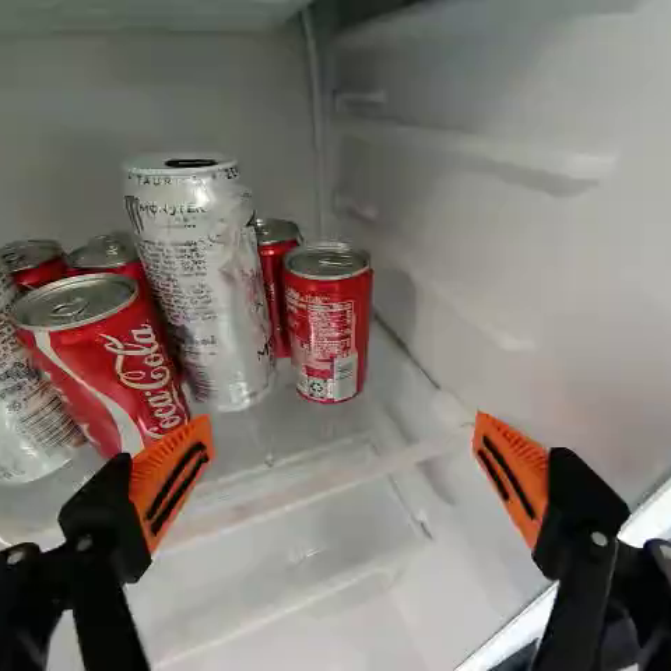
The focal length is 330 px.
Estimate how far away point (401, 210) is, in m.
0.257
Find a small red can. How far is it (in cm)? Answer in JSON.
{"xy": [329, 326], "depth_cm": 20.7}
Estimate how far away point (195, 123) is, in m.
0.305
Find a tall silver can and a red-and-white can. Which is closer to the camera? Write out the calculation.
Tall silver can: at (206, 280), depth ≈ 18.2 cm
Red-and-white can: at (106, 359), depth ≈ 16.0 cm
Depths: 16.0 < 18.2
Closer: red-and-white can
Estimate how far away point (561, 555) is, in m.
0.110
